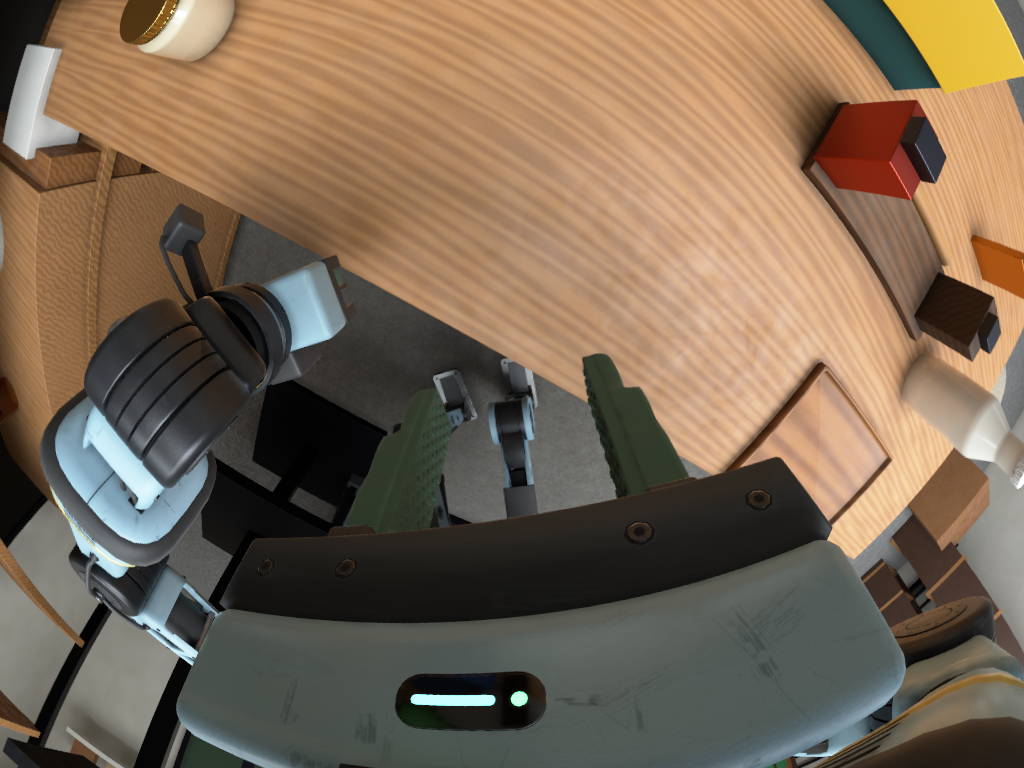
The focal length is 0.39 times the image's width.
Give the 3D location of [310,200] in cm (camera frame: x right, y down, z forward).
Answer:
(-21.0, -19.1, 34.6)

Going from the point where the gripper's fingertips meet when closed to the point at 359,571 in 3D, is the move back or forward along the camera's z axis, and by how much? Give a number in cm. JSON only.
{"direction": "back", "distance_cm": 9.2}

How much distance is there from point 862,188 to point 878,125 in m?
0.073

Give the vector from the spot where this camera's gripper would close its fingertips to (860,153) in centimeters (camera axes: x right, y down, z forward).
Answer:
(32.6, -22.0, 7.1)

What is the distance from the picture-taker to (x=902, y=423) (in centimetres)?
47.4

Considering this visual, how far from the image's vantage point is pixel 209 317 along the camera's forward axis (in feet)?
0.557

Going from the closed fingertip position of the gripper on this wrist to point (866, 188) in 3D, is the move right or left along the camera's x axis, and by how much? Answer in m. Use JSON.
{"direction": "right", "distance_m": 0.357}

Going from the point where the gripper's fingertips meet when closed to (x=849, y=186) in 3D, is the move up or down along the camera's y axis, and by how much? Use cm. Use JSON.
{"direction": "up", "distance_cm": 21.4}

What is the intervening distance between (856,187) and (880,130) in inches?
2.97

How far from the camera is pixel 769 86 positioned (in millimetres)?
275

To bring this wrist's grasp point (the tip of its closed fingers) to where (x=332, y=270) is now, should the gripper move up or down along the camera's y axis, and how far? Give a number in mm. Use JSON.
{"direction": "up", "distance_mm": 79}

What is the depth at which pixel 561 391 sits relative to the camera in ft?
4.310

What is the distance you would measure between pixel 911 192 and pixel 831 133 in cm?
12.0

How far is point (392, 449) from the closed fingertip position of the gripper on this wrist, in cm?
5.4

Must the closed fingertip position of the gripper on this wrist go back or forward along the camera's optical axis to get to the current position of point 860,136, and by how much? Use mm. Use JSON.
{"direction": "forward", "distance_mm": 72}

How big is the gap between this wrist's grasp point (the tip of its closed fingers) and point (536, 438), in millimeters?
1268

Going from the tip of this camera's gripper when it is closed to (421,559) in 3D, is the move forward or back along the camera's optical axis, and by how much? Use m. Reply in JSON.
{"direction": "back", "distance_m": 0.092}

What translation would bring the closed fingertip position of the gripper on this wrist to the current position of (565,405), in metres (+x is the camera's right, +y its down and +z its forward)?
(0.181, 0.069, 1.186)

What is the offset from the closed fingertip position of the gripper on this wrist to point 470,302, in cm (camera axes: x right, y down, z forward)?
(-4.3, -8.8, 24.8)

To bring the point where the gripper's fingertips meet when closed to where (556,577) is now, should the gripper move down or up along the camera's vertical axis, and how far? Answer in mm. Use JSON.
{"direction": "down", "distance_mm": 24}
